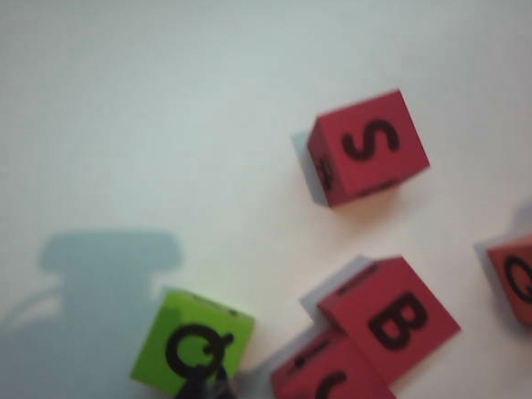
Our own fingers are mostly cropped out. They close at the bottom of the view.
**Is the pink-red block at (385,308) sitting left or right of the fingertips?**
right

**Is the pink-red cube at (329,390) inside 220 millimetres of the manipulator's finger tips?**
Yep.

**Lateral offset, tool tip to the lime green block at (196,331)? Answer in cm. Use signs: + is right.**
-2.0

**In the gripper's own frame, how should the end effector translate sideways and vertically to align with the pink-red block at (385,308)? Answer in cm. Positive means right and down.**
(8.2, 7.2)

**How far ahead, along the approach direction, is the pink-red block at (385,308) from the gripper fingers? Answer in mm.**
107

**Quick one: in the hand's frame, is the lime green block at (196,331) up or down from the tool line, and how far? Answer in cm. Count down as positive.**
8.3

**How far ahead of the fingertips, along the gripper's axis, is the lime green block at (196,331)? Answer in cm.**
10.0

